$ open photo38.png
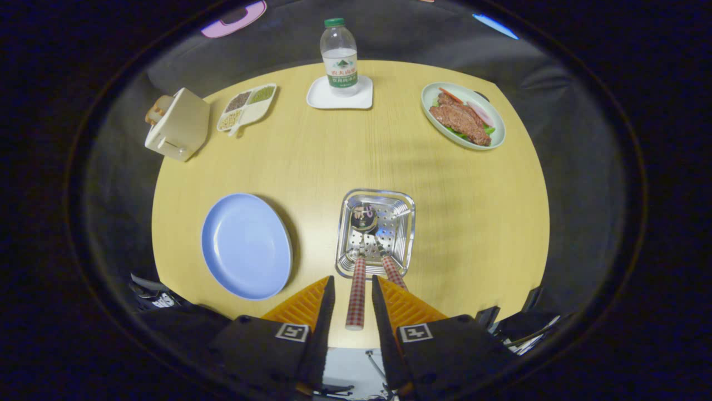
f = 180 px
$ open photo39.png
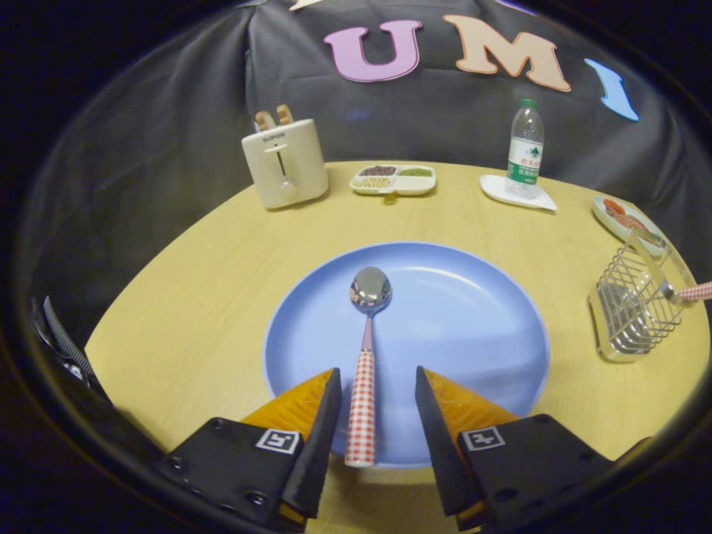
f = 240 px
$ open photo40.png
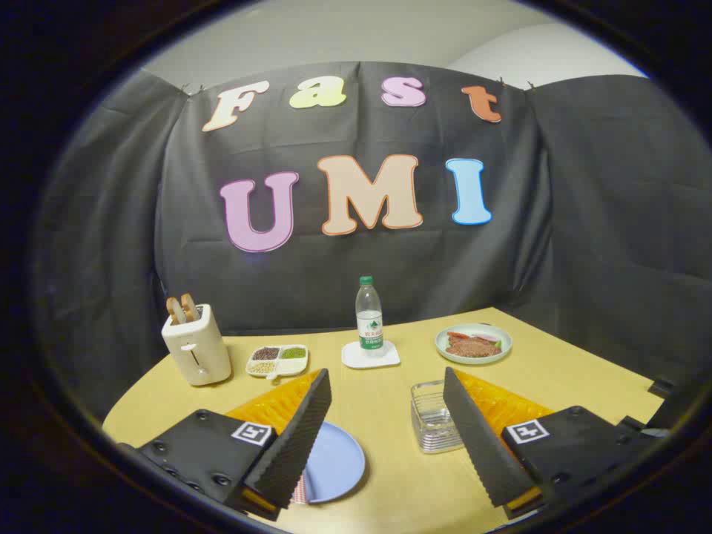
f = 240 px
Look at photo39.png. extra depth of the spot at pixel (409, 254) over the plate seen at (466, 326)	0.06 m
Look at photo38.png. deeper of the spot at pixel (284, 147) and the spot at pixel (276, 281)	The spot at pixel (284, 147)
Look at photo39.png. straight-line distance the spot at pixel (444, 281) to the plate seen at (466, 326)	0.06 m
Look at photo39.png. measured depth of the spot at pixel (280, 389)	0.13 m
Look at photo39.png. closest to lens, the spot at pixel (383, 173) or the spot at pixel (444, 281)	The spot at pixel (444, 281)
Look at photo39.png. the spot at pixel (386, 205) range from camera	0.38 m
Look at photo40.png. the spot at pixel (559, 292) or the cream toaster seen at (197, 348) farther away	The spot at pixel (559, 292)
